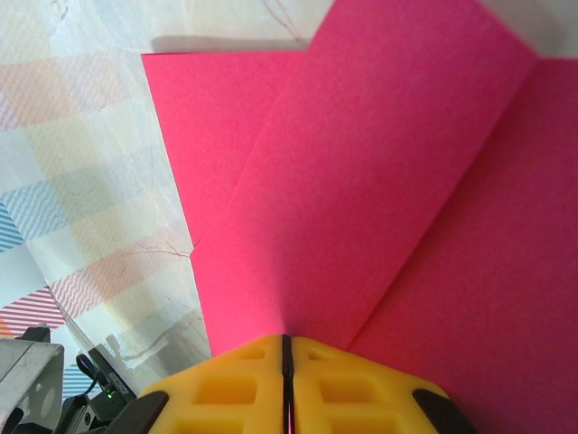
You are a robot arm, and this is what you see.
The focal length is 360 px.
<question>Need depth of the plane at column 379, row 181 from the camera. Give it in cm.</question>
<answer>5.6 centimetres from the camera.</answer>
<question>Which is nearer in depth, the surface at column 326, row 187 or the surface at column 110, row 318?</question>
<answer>Closer: the surface at column 326, row 187</answer>
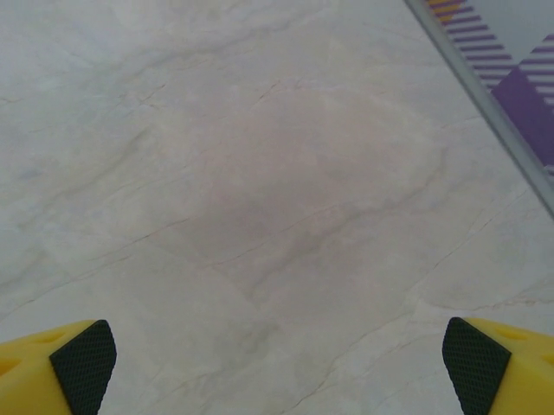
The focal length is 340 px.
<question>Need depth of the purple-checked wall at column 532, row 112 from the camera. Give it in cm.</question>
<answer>29.7 centimetres from the camera.</answer>
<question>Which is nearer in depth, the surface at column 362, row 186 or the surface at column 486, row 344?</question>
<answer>Closer: the surface at column 486, row 344</answer>
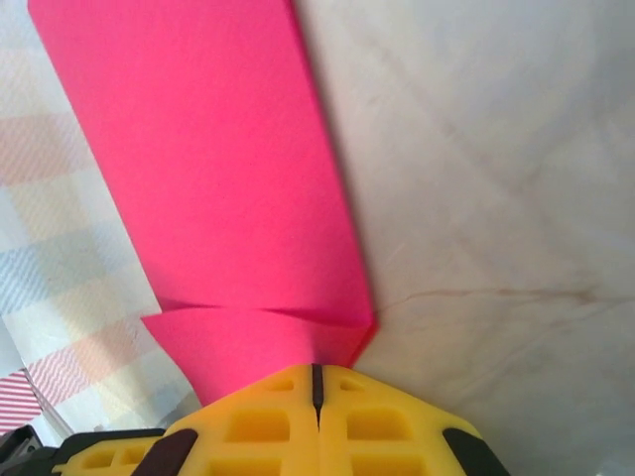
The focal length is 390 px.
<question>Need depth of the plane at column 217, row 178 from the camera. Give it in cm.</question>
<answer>9.2 centimetres from the camera.</answer>
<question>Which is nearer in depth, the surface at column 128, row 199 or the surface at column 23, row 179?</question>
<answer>Closer: the surface at column 128, row 199</answer>
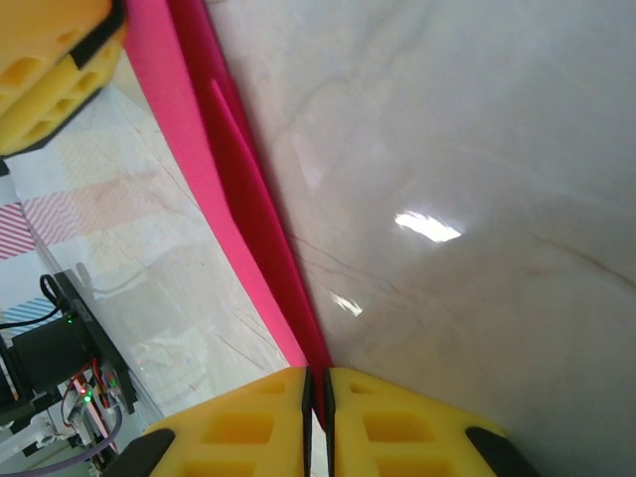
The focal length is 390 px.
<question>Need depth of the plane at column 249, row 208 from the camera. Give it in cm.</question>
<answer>8.8 centimetres from the camera.</answer>
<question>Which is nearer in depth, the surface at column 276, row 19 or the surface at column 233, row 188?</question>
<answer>Closer: the surface at column 276, row 19</answer>
